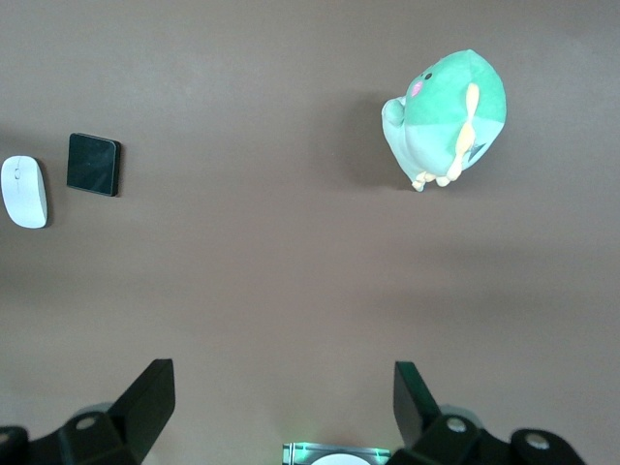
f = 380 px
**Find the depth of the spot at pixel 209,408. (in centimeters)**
About 65.9cm.

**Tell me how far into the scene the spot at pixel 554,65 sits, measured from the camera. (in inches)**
It's roughly 20.3in from the lens.

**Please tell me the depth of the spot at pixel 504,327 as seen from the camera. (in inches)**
The spot at pixel 504,327 sits about 23.7in away.

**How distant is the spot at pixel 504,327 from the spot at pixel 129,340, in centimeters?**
Straight line: 62.6cm.

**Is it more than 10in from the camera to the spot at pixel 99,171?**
Yep.

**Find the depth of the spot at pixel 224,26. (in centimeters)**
About 52.6cm from the camera.

